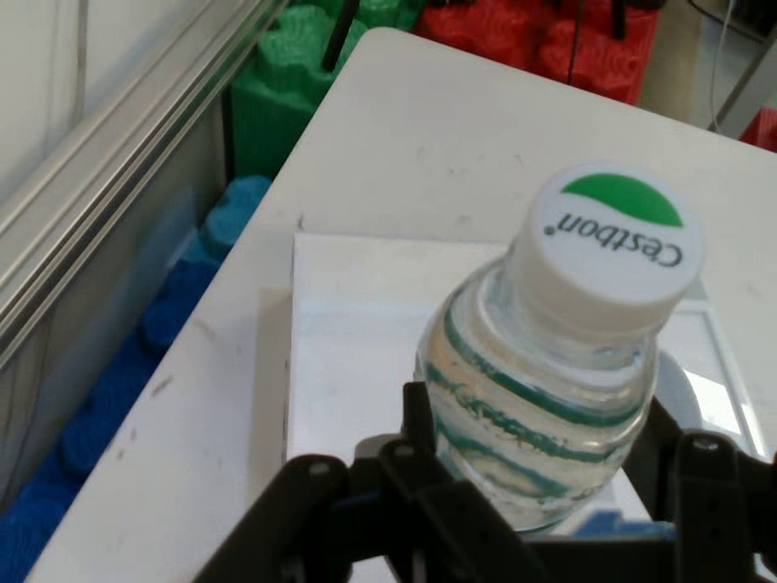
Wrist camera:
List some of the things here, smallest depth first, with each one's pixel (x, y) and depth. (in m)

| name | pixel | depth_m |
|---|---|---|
| blue plastic block | [26, 528] | 0.646 |
| blue plastic block | [50, 481] | 0.694 |
| blue plastic block | [83, 441] | 0.710 |
| blue plastic block | [134, 352] | 0.795 |
| blue plastic block | [160, 324] | 0.801 |
| green plastic block | [277, 92] | 0.878 |
| blue plastic block | [222, 227] | 0.891 |
| blue plastic block | [197, 252] | 0.906 |

